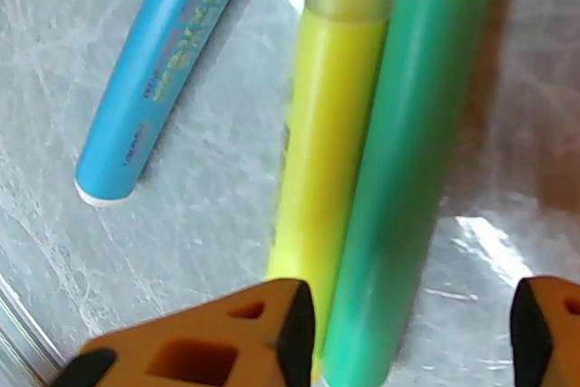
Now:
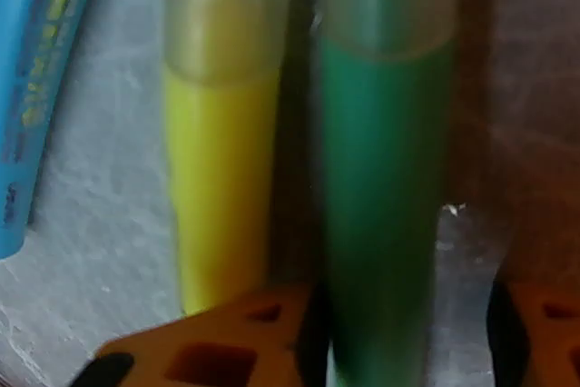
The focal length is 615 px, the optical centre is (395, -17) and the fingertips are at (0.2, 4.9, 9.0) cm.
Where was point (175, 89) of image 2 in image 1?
[310, 24]
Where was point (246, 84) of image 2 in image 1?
[360, 24]
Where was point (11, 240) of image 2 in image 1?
[125, 181]
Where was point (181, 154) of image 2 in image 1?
[305, 81]
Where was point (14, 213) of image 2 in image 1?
[135, 154]
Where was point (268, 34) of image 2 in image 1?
out of view
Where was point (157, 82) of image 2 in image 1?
[289, 38]
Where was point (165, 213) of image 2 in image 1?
[273, 161]
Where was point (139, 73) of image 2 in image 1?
[273, 35]
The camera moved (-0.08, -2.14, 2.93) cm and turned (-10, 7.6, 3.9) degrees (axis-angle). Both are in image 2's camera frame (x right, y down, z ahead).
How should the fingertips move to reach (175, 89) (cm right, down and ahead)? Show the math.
Same point in image 1: (310, 24)
Lens distortion: small
Corrected for the turn = (310, 24) rotated by (10, -7.6, -3.9) degrees = (224, -75)
Shift in y = -75 - 89 = -164 px
Pixels from centre = -75 - (-17) = -58 px
Depth = (focal length × move down - pixels from centre × move ahead) / shift = (615 × (-2.14) - (-58) × 2.93) / (-164) = (-1316.1 - (-169.94)) / (-164) = -1146.16 / (-164) = 7.0 cm
Right of the camera ≈ -2.7 cm
Down from the camera ≈ 1.3 cm
From the fingertips = (right, down, depth) - fingertips = (-2.7, 1.3, 7.0) - (0.2, 4.9, 9.0) = (-2.9, -3.6, -2.0) cm
Between the fingers? no
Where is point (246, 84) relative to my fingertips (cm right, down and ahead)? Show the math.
Same point in image 1: (360, 24)
Lens distortion: small
Corrected for the turn = (360, 24) rotated by (10, -7.6, -3.9) degrees = (276, -79)
Shift in y = -79 - 84 = -163 px
Pixels from centre = -79 - (-17) = -62 px
Depth = (focal length × move down - pixels from centre × move ahead) / shift = (615 × (-2.14) - (-62) × 2.93) / (-163) = (-1316.1 - (-181.66)) / (-163) = -1134.44 / (-163) = 7.0 cm
Right of the camera = (x - centre x) × depth / focal length = (246 - 395) × 7.0 / 615 = -1.7 cm
Down from the camera = (y - centre y) × depth / focal length = (84 - (-17)) × 7.0 / 615 = 1.1 cm
From the fingertips = (right, down, depth) - fingertips = (-1.7, 1.1, 7.0) - (0.2, 4.9, 9.0) = (-1.9, -3.8, -2.0) cm
Between the fingers? no
